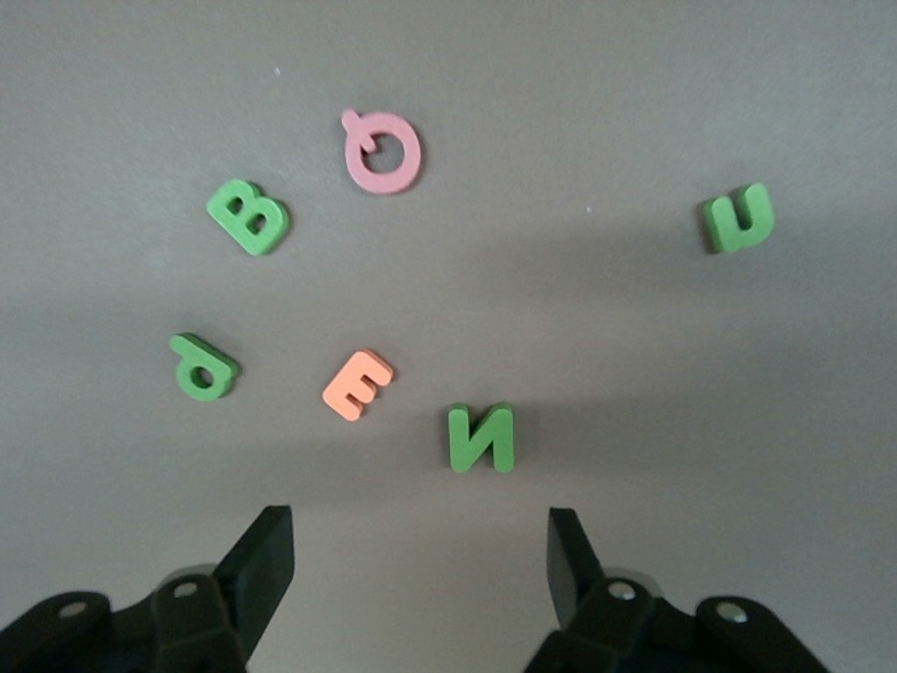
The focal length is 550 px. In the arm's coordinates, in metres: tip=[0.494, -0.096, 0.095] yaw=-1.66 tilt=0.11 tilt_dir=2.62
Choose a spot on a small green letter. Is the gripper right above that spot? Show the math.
Small green letter: pixel (494, 433)
Spot straight below the gripper: (441, 431)
Offset right in the image ≈ 0.026 m
Offset up in the image ≈ 0.001 m
Image right, in the arm's axes = (cos(yaw), sin(yaw)) = (cos(-1.66), sin(-1.66)) = (-0.089, -0.996)
Image up, in the arm's axes = (-sin(yaw), cos(yaw)) = (0.996, -0.089)
Move = offset right × image right + offset up × image up = 0.026 × (-0.089, -0.996) + 0.001 × (0.996, -0.089) = (-0.001, -0.026) m
Target = tip + move = (0.494, -0.096) + (-0.001, -0.026) = (0.493, -0.122) m
Length of the move = √((-0.001)² + (-0.026)²) = 0.026 m
Lined up (within 0.02 m)? 0.026 ≥ 0.02, so no
